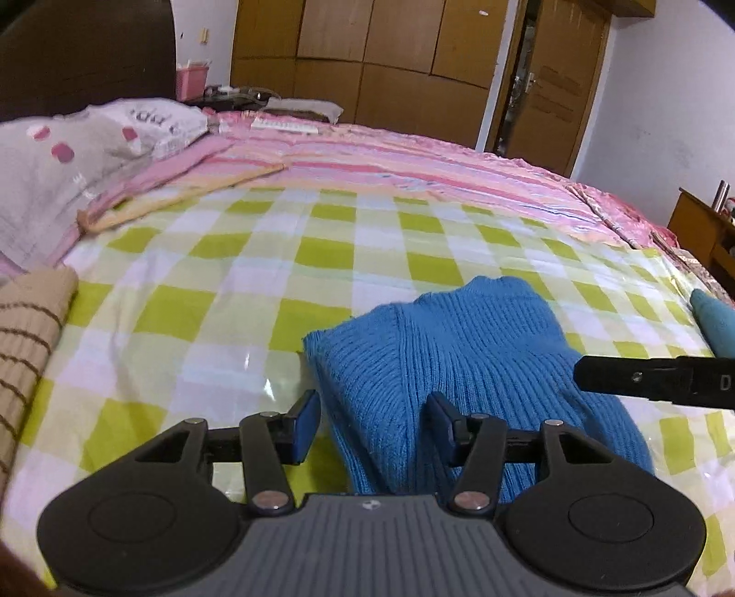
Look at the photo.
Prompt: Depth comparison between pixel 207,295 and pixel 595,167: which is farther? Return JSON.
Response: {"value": "pixel 595,167"}

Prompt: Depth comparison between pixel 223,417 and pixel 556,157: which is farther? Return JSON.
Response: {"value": "pixel 556,157"}

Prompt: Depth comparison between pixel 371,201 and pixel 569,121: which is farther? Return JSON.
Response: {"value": "pixel 569,121"}

